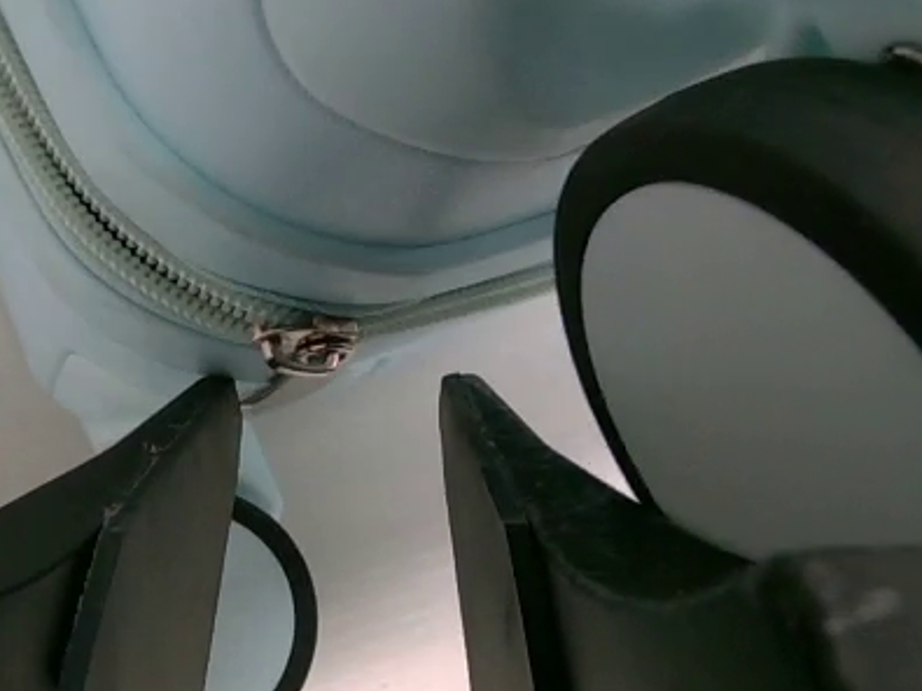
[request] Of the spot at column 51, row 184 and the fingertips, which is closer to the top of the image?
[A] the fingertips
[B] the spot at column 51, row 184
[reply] B
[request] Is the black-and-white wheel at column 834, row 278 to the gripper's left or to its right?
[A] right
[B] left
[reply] A
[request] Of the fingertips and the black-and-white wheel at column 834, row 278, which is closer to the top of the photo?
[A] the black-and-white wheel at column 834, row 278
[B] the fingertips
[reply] A
